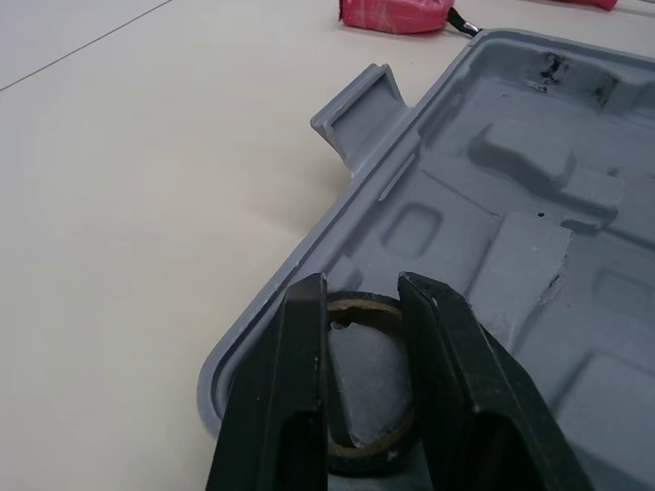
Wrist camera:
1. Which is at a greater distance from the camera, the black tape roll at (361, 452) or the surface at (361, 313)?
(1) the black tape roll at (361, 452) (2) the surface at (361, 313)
(2) the surface at (361, 313)
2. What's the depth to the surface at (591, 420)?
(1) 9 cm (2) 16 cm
(1) 9 cm
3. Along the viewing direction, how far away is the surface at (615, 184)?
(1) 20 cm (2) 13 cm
(2) 13 cm
